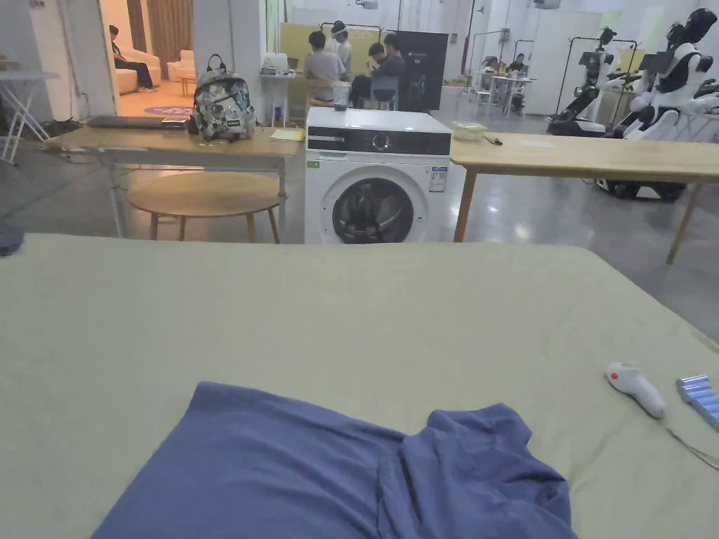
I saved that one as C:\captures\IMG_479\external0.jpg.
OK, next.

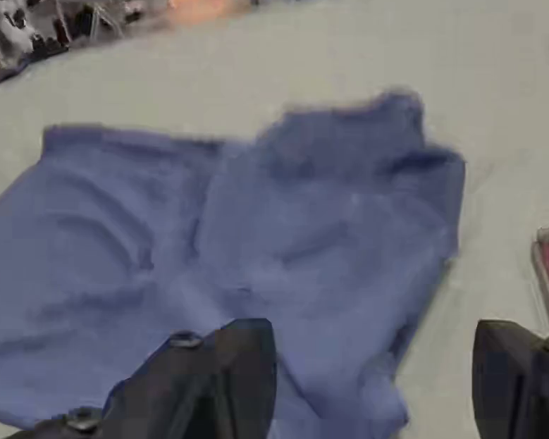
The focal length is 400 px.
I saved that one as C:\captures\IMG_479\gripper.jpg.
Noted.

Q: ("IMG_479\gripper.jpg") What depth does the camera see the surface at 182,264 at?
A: It's about 32.2 centimetres away.
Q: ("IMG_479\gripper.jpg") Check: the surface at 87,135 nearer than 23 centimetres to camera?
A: no
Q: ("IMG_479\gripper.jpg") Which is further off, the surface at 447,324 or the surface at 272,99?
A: Farther: the surface at 272,99
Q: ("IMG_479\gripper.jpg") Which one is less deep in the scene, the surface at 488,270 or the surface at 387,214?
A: The surface at 488,270 is the nearer one.
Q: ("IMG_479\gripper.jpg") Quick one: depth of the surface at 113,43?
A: About 117.8 centimetres from the camera.
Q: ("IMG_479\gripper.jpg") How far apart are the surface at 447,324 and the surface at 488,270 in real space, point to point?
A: approx 5.1 centimetres
